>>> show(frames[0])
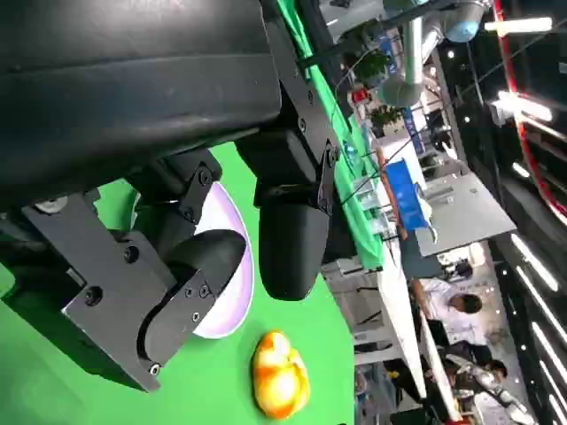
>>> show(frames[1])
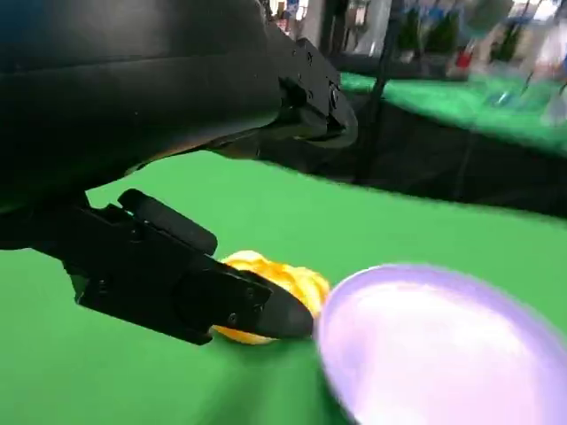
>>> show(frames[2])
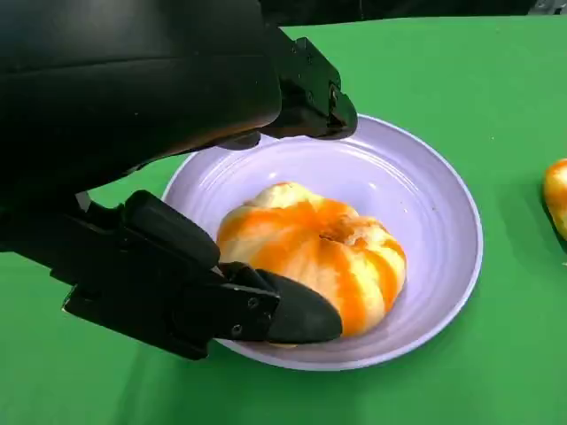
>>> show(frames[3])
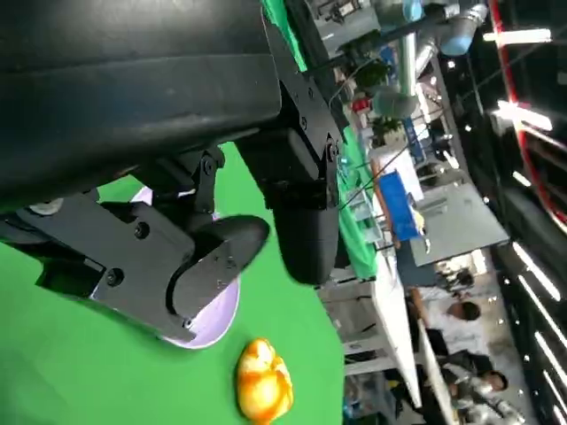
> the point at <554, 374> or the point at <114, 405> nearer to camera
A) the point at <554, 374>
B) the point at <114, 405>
B) the point at <114, 405>
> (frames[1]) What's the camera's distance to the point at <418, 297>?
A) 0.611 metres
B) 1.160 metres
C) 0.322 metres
C) 0.322 metres
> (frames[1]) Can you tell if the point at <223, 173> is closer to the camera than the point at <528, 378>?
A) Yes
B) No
B) No
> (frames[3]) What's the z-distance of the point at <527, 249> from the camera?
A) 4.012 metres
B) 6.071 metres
A) 4.012 metres
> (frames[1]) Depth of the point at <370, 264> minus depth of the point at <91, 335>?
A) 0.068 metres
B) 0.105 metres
B) 0.105 metres
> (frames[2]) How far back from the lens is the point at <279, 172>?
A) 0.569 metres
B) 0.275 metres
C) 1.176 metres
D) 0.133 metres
B) 0.275 metres
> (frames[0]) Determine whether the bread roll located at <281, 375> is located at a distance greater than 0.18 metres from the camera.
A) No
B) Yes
B) Yes
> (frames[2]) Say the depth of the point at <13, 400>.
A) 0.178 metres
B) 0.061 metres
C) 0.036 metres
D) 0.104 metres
A) 0.178 metres
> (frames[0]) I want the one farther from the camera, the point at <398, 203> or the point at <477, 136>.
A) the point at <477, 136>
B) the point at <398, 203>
A) the point at <477, 136>
